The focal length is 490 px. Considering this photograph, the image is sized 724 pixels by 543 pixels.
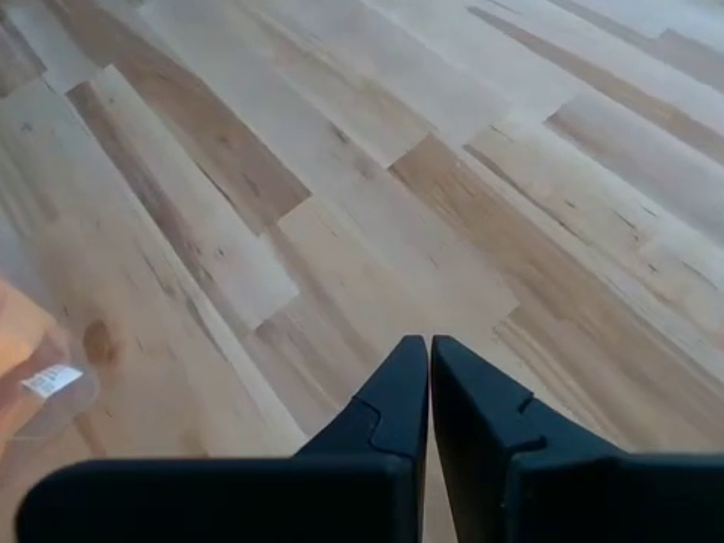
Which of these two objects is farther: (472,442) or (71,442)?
(71,442)

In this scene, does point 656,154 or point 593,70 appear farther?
point 593,70

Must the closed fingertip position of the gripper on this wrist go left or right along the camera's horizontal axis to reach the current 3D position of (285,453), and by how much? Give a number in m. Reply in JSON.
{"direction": "left", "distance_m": 0.053}

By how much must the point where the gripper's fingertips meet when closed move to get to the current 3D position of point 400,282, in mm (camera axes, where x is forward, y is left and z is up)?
(163, -5, 13)

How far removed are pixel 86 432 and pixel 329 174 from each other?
201 millimetres

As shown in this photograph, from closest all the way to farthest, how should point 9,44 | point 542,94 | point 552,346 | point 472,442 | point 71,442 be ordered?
point 472,442 → point 552,346 → point 71,442 → point 542,94 → point 9,44

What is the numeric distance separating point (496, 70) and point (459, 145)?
0.068 m

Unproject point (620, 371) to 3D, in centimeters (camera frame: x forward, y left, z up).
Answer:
(22.8, -12.4, -4.8)

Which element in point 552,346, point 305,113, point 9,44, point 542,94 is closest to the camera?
point 552,346

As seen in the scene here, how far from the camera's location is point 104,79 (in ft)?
1.320

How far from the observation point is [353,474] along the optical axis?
0.114 ft

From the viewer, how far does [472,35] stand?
34.4 centimetres

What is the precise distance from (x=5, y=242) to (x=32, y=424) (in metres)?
0.137

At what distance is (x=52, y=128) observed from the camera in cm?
38.8

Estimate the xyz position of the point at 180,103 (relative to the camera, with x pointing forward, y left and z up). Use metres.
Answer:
(0.372, 0.135, 0.125)

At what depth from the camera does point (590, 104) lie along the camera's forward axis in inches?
11.75

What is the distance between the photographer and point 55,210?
348mm

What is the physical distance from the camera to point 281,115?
0.346m

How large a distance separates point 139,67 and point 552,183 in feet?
1.091

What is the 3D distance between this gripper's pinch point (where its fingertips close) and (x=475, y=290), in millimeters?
159

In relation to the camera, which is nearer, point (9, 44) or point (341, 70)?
point (341, 70)

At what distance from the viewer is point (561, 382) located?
0.759 feet

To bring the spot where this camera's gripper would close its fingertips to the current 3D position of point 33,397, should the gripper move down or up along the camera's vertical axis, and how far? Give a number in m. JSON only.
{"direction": "down", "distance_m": 0.045}

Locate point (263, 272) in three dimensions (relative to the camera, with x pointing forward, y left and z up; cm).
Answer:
(29.2, 5.7, 0.0)

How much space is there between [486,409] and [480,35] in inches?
13.30

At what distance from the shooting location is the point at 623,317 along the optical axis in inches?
9.39

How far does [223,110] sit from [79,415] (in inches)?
8.64
